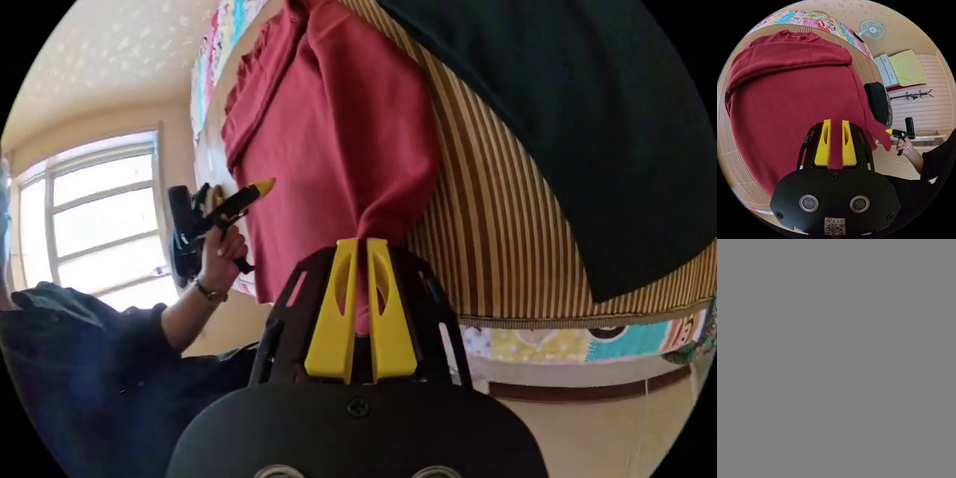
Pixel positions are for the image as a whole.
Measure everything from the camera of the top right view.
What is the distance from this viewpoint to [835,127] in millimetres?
194

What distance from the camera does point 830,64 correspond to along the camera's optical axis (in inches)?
7.29

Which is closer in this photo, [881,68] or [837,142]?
[837,142]

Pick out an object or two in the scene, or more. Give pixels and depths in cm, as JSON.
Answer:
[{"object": "red long sleeve shirt", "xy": [791, 104], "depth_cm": 12.7}]

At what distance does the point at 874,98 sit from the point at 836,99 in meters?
0.281

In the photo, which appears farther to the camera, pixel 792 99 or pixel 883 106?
pixel 883 106

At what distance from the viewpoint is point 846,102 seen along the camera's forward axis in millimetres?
221

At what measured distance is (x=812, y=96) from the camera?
0.515 feet

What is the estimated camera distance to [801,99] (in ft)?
0.462

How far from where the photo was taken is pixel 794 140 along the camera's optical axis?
4.97 inches

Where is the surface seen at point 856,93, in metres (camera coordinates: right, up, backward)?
(0.074, 0.108, -0.251)

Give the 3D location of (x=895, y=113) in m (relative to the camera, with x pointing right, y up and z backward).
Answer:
(1.662, 0.228, -1.602)

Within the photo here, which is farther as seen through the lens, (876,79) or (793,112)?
(876,79)

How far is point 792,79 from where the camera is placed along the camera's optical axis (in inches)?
4.94

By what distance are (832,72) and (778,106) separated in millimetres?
182

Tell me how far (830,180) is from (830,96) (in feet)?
0.610

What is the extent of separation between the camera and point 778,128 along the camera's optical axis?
107 millimetres

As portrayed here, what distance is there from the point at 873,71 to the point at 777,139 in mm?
800
